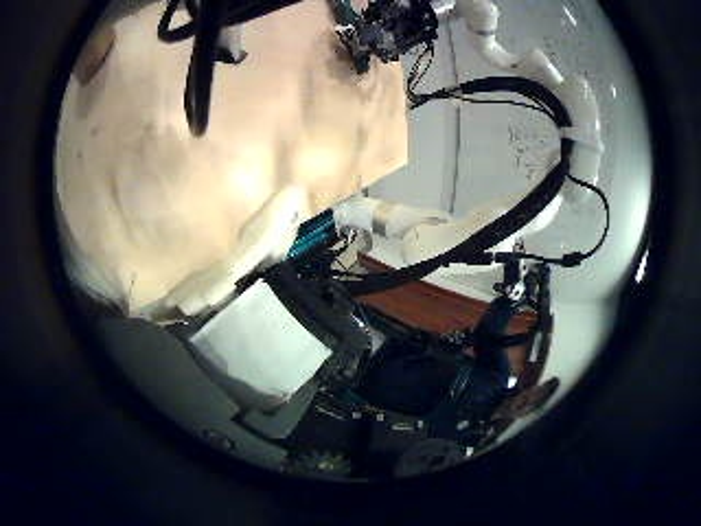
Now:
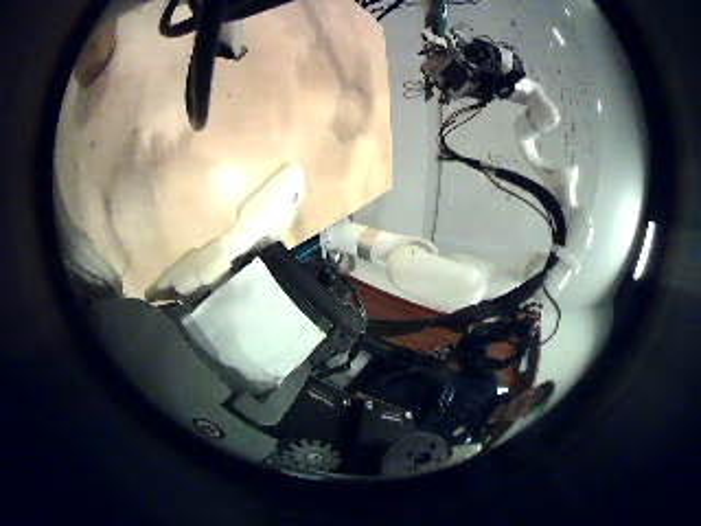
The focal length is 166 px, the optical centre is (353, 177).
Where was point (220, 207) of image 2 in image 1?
[224, 180]
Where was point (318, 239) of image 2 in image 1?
[332, 215]
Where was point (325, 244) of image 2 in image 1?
[338, 219]
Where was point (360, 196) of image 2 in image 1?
[372, 173]
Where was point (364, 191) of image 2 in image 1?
[377, 168]
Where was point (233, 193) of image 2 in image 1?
[237, 166]
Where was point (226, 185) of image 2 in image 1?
[230, 157]
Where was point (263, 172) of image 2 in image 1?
[269, 142]
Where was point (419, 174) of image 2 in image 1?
[436, 150]
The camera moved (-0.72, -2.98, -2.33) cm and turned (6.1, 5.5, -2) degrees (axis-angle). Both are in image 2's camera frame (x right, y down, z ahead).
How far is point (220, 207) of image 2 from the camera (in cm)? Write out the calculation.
In image 1: (224, 180)
Lens distortion: too large to triangulate
Depth: about 22.7 cm
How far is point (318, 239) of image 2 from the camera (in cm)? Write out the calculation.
In image 1: (332, 215)
Lens distortion: small
Without the rotation = (332, 215) rotated by (-6.1, -5.5, 2) degrees = (313, 234)
Shift in x = 313 - 318 = -5 px, too small to triangulate
Depth: about 47.5 cm
